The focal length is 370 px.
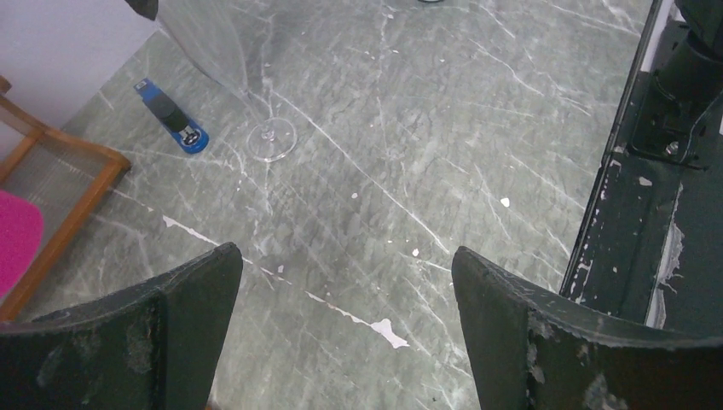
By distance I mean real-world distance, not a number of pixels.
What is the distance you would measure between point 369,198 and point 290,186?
0.317ft

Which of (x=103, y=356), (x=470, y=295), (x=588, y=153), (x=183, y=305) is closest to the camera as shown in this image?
(x=103, y=356)

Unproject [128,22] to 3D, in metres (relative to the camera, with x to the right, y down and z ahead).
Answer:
(-0.376, -0.298, 0.588)

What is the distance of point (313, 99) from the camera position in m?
0.488

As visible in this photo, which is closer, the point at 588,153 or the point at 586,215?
the point at 586,215

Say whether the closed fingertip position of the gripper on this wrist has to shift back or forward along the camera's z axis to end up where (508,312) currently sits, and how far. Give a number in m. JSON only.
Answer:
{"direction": "back", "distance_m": 0.057}

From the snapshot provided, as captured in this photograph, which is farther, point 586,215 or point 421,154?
point 421,154

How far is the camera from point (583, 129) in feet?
1.303

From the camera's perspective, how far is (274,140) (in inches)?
18.45

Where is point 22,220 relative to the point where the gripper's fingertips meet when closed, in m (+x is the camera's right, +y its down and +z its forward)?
(-0.210, -0.009, 0.083)

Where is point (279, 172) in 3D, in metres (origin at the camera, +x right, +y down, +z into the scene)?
(-0.098, -0.042, 0.444)

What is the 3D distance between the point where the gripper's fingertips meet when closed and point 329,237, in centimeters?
24.6

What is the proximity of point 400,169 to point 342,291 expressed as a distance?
5.88 inches

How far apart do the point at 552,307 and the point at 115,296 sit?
4.19 inches

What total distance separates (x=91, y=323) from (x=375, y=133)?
0.397 metres

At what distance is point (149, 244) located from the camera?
0.431 m

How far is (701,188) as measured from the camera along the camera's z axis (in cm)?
34.2

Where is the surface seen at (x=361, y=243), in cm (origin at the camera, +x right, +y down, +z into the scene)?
(0.1, 3.8, 38.4)

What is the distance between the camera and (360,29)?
21.07 inches

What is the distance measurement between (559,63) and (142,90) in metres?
0.542

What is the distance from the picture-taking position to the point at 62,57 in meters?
0.530

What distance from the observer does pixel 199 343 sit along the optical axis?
0.364 ft

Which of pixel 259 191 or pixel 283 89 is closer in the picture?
pixel 259 191

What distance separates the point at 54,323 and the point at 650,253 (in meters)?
0.412

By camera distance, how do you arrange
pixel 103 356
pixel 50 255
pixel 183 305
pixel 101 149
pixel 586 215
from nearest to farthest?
1. pixel 103 356
2. pixel 183 305
3. pixel 586 215
4. pixel 50 255
5. pixel 101 149

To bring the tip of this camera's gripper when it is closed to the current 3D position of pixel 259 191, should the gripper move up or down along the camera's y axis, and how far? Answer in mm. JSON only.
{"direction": "up", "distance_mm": 36}

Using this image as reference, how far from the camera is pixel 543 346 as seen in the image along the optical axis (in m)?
0.075
